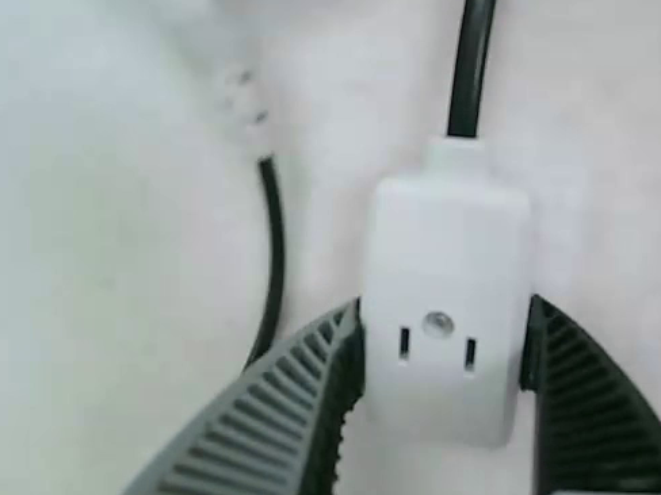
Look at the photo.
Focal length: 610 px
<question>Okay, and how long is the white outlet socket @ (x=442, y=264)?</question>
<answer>~5.3 cm</answer>
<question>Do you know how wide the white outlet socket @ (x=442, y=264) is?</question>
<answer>~2.8 cm</answer>
